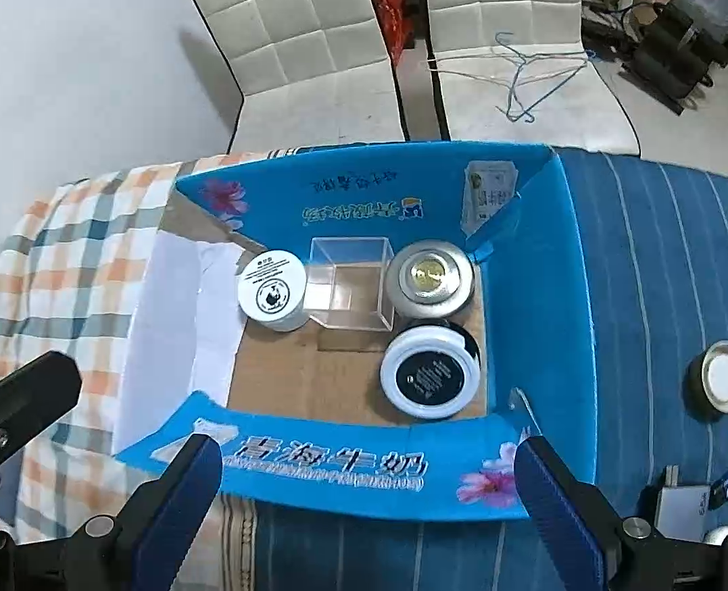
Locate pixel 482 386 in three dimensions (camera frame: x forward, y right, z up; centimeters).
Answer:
(31.4, 9.4, -7.1)

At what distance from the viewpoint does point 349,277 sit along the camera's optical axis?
35.7cm

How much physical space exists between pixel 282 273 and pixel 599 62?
164.2cm

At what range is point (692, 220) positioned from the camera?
320 mm

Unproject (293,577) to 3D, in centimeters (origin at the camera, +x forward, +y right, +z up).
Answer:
(29.6, -6.2, -24.2)

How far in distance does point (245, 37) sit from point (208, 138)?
13.75 inches

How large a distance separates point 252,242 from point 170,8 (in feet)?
2.976

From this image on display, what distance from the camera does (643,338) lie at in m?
0.300

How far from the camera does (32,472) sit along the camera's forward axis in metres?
0.396

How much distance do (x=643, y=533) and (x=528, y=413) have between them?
0.208m

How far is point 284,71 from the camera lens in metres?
0.915

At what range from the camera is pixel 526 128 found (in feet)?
2.401

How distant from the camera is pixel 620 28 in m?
1.249

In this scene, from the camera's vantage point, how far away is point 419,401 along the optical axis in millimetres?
293

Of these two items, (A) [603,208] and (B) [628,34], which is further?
(B) [628,34]

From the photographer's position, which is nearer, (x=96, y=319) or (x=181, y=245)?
(x=181, y=245)

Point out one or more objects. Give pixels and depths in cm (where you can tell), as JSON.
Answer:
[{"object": "open blue cardboard box", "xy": [349, 186], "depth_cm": 32.1}, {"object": "silver tin", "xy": [432, 280], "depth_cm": 30.1}, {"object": "clear plastic cube", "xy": [349, 283]}, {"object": "black-lidded white jar", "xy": [428, 375], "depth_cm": 28.3}, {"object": "small round tin", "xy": [722, 375], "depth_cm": 25.3}]

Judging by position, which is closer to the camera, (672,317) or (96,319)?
(672,317)
